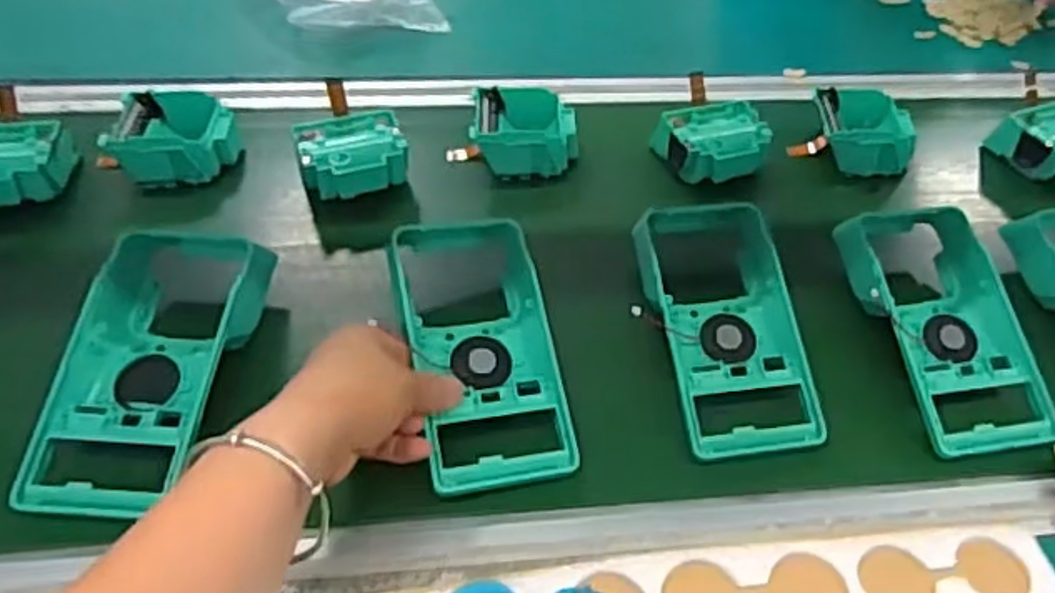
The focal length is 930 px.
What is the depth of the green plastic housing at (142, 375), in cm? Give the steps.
Opposite edges: (201, 234), (91, 518)
True size ≈ 17.5 cm
Apparent size = sqrt((201 - 91)^2 + (518 - 234)^2) = 305 px
Distance from the camera = focal length * true size / apparent size = 930 * 17.5 / 305 = 53.4 cm
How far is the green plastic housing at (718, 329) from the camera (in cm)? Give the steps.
Opposite edges: (690, 205), (762, 455)
True size ≈ 16.1 cm
Apparent size = sqrt((762 - 690)^2 + (455 - 205)^2) = 260 px
Distance from the camera = focal length * true size / apparent size = 930 * 16.1 / 260 = 57.6 cm
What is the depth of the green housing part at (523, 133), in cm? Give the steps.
Opposite edges: (468, 133), (578, 133)
True size ≈ 8.5 cm
Apparent size = 578 - 468 = 110 px
Distance from the camera = focal length * true size / apparent size = 930 * 8.5 / 110 = 71.9 cm
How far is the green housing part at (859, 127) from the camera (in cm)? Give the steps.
Opposite edges: (822, 132), (916, 132)
True size ≈ 7.7 cm
Apparent size = 916 - 822 = 94 px
Distance from the camera = focal length * true size / apparent size = 930 * 7.7 / 94 = 76.2 cm
